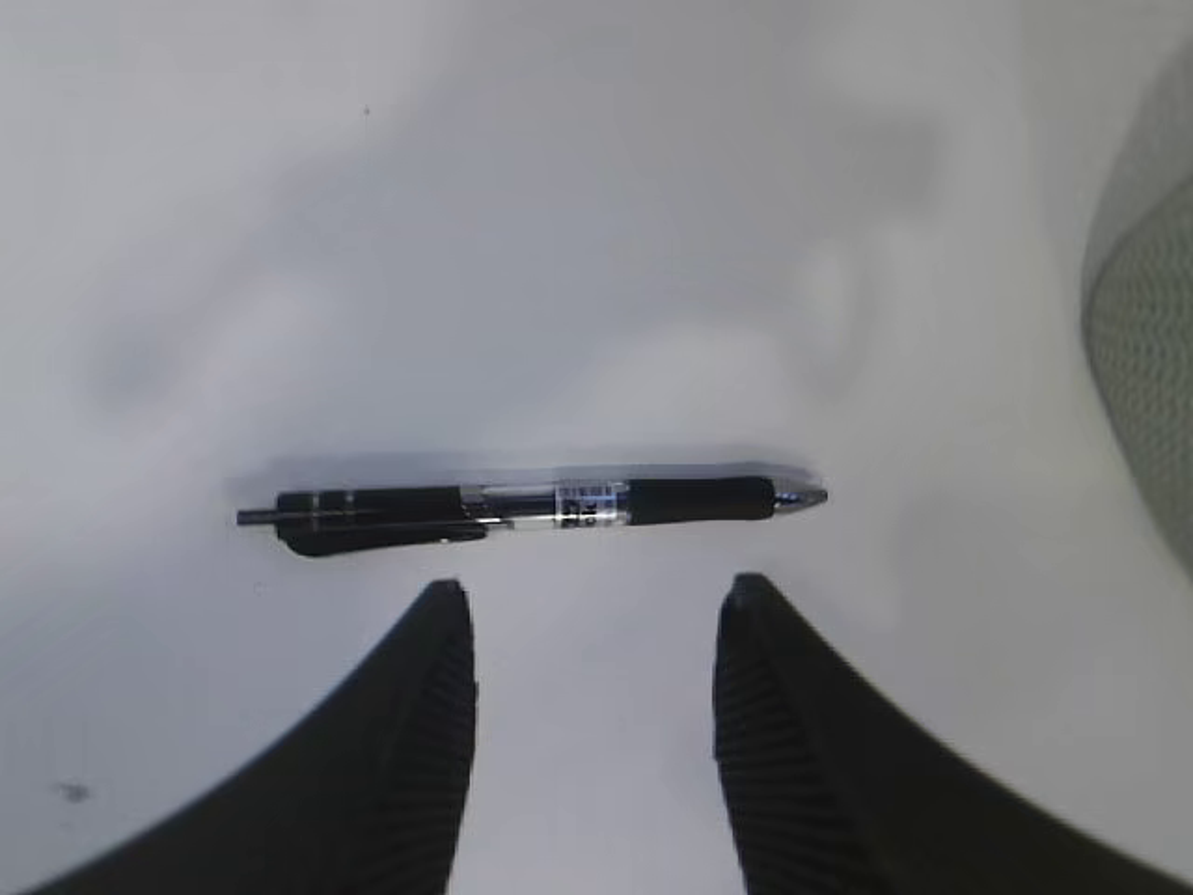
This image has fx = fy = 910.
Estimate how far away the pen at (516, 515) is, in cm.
22.8
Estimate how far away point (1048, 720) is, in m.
0.27
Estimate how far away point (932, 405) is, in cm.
25.0
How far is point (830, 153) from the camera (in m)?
0.23
